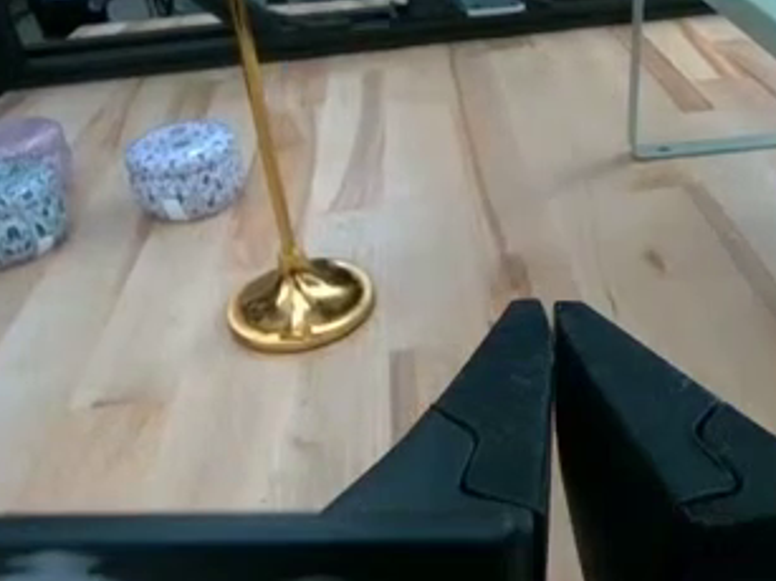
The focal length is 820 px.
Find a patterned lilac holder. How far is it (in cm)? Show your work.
Pixel: (183, 162)
Endpoints: (131, 189), (237, 154)
Span in pixels = sqrt((237 - 131)^2 + (189 - 154)^2) = 112 px
Physical span ≈ 6.0 cm
Depth = focal length * physical span / span in pixels = 820 * 6.0 / 112 = 43.9 cm
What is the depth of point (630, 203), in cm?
44.8
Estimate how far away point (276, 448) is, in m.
0.30
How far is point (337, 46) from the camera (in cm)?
70.7
